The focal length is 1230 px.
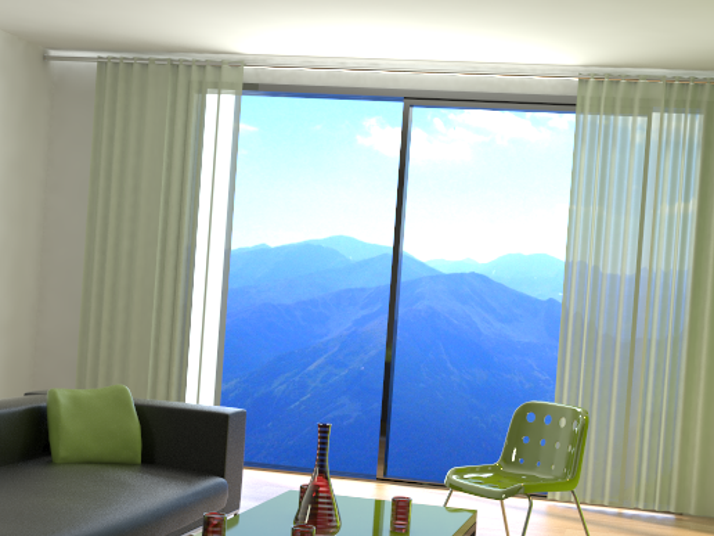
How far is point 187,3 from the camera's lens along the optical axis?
652 cm

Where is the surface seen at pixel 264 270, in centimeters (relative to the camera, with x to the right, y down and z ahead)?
(-102, 3, 1381)

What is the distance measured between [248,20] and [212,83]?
120 centimetres

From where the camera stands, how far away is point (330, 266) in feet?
45.7

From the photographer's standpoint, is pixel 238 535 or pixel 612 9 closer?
pixel 238 535

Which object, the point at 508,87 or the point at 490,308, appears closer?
the point at 508,87

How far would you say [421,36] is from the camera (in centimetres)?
686

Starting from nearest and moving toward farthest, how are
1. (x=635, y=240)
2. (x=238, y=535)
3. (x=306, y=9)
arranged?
(x=238, y=535) < (x=306, y=9) < (x=635, y=240)

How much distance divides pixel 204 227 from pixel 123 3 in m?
1.74

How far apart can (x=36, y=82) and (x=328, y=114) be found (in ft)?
19.9

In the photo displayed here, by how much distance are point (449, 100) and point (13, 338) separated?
126 inches

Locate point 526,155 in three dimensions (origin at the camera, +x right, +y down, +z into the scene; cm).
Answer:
(191, -126, 1374)

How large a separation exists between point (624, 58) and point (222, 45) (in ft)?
7.99

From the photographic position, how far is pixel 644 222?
722 cm

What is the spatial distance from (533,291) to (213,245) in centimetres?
649

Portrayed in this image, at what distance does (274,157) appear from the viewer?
45.4 feet

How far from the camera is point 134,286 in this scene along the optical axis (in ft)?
26.3

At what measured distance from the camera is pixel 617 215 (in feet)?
23.8

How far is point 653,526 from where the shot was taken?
6.76 metres

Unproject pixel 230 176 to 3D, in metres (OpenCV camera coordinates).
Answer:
(-0.80, -0.58, 7.88)

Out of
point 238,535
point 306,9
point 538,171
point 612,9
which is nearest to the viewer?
point 238,535

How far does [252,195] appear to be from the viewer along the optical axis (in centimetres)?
1376
